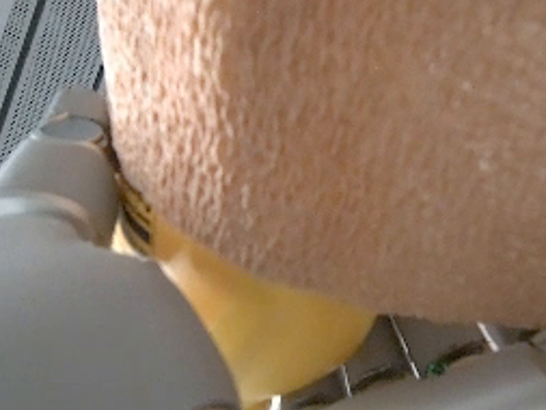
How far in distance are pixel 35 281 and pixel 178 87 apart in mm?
35

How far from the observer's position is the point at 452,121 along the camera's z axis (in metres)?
0.067

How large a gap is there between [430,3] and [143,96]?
4.6cm

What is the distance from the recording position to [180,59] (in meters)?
0.076

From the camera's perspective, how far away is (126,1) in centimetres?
8.0

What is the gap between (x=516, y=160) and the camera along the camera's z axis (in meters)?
0.065

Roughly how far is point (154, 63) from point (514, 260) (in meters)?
0.062

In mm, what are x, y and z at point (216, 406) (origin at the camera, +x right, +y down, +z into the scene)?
(-6, 21, 52)

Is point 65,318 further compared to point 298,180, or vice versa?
point 298,180

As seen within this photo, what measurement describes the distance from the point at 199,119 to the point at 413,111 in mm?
32

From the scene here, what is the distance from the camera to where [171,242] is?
0.091m

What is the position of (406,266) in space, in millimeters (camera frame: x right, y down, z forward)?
(22, 9, 75)

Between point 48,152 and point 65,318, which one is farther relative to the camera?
point 48,152

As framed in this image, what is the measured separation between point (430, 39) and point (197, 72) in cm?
3.4

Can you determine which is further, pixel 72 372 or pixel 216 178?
pixel 216 178

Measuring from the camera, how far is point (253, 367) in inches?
3.56

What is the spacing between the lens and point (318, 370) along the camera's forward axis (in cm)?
9.2

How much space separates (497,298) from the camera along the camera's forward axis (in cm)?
7.3

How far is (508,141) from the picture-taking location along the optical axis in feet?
0.213

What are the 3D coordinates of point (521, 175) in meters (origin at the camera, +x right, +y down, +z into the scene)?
(0.035, -0.004, 0.065)
